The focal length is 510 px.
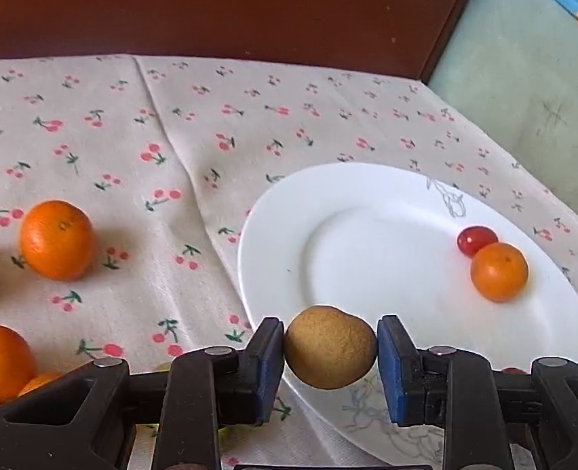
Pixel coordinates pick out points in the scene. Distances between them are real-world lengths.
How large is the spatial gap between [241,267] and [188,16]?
0.799 feet

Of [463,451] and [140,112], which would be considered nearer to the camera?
[463,451]

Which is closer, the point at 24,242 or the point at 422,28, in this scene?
the point at 24,242

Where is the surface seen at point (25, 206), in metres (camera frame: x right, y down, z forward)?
(-0.127, -0.012, 0.219)

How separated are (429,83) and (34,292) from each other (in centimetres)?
45.5

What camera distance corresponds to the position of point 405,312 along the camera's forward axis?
0.240 m

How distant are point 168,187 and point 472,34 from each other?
366 mm

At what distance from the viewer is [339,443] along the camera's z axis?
18.2cm

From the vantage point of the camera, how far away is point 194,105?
32.3 cm

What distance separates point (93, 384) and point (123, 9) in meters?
0.331

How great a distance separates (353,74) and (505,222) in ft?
0.681

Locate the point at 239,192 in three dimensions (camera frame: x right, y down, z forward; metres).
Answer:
(-0.027, -0.023, 0.273)

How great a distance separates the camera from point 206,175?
0.882ft

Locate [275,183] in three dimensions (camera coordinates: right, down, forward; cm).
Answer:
(-0.8, -2.9, 28.9)

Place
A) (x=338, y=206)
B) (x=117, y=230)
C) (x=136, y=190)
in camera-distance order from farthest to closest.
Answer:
(x=338, y=206) > (x=136, y=190) > (x=117, y=230)

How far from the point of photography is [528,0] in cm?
39.2

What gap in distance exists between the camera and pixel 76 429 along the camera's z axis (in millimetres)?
72

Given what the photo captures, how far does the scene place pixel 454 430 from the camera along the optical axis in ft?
0.238

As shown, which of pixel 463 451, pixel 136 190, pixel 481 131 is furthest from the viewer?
pixel 481 131

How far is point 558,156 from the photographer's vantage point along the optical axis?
0.381m

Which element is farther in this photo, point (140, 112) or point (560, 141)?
point (560, 141)

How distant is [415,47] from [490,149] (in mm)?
133

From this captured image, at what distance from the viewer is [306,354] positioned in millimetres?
139
